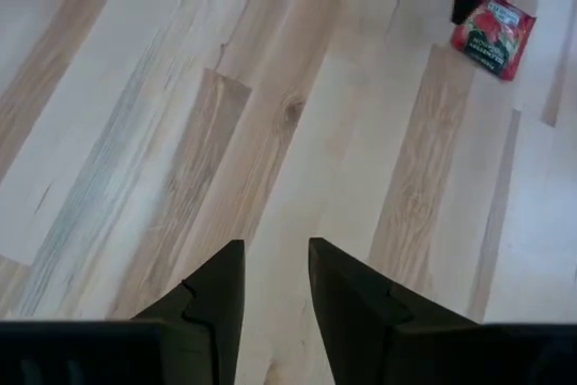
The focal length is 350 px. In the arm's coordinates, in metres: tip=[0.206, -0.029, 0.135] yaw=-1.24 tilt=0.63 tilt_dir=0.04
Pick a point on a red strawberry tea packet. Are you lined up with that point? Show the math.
Red strawberry tea packet: at (492, 35)
Spot straight below the gripper: (221, 271)
Offset right in the image ~ 0.237 m
Offset up in the image ~ 0.206 m
Image right, in the arm's axes = (cos(yaw), sin(yaw)) = (cos(-1.24), sin(-1.24)) = (0.325, -0.946)
Image up, in the arm's axes = (-sin(yaw), cos(yaw)) = (0.946, 0.325)
Move = offset right * image right + offset up * image up = 0.237 * (0.325, -0.946) + 0.206 * (0.946, 0.325) = (0.272, -0.157) m
Goal = tip + move = (0.206, -0.029) + (0.272, -0.157) = (0.478, -0.186) m
Length of the move = sqrt(0.272**2 + (-0.157)**2) = 0.314 m
Lined up (within 0.02 m)? 0.314 >= 0.02, so no
